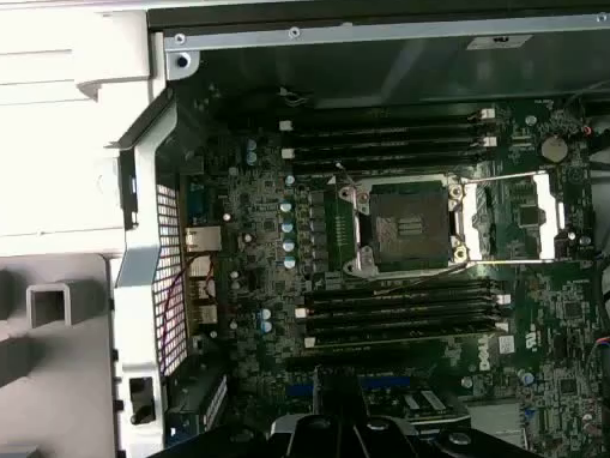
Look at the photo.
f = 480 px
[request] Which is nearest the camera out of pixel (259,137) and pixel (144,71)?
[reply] pixel (144,71)
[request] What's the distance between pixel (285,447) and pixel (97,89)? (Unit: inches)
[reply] 7.0
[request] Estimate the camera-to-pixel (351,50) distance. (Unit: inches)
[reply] 8.8
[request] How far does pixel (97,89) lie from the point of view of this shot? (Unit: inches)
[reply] 8.3
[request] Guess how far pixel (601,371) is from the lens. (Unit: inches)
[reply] 14.1
